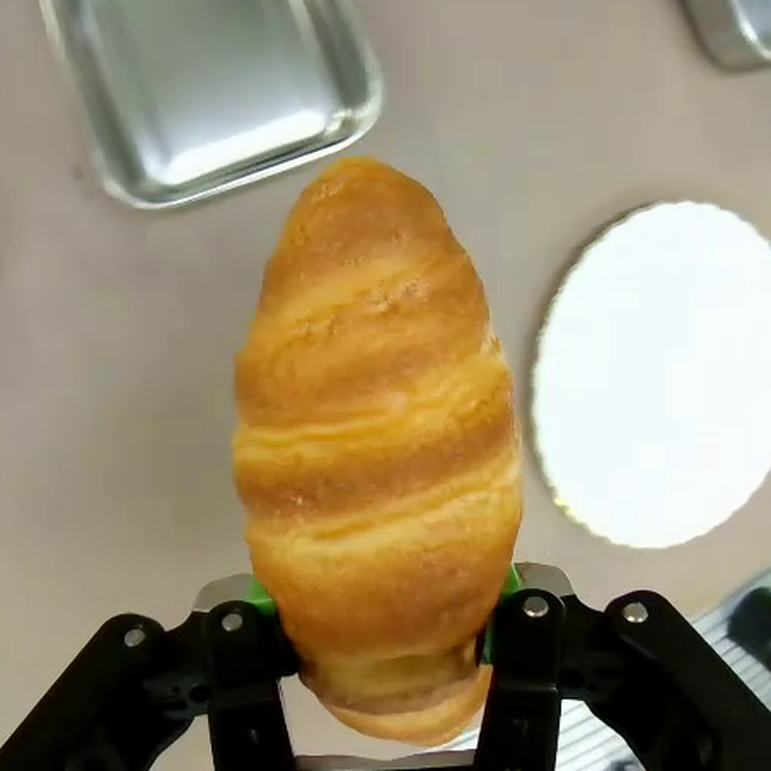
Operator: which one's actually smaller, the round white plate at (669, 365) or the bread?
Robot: The bread
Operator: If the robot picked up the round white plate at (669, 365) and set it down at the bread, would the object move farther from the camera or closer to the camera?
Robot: Closer
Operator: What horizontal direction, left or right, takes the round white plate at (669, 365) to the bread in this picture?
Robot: Left
